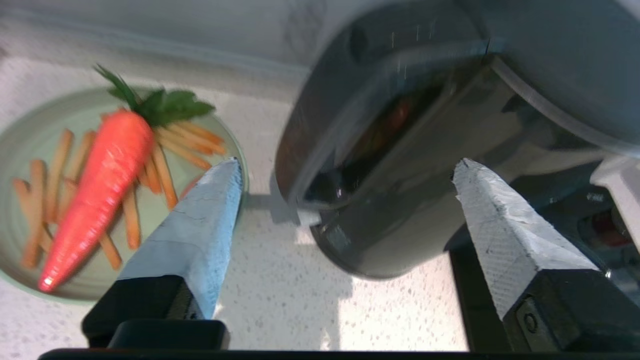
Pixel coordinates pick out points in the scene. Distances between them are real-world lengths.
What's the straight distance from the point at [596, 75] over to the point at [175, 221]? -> 0.174m
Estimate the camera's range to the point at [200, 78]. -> 0.357m
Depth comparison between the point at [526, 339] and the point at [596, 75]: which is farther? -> the point at [596, 75]
